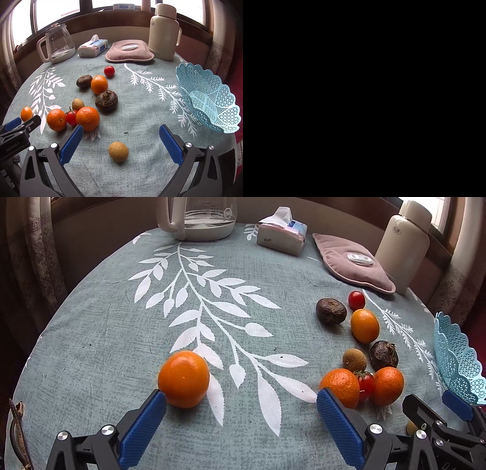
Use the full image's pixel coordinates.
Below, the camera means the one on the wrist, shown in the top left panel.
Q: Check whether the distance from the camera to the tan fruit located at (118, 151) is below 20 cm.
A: Yep
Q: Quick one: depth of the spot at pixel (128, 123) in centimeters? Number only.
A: 15.1
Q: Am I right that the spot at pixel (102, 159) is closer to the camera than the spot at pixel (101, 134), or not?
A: Yep
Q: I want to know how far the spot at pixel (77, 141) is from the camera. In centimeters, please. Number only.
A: 9.2
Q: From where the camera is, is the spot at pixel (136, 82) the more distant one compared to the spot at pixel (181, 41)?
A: Nope
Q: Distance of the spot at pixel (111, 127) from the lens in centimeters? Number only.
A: 14.8
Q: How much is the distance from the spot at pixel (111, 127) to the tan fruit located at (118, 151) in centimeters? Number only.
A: 5.1
